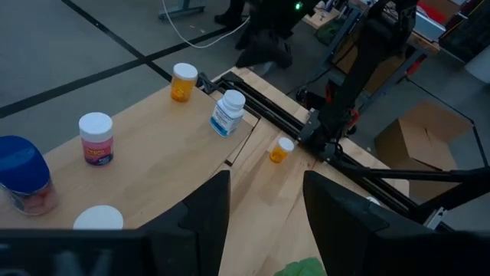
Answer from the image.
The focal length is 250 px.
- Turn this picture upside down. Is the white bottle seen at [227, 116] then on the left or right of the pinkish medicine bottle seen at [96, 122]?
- Left.
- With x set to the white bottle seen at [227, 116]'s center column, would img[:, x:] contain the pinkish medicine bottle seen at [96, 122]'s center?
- No.
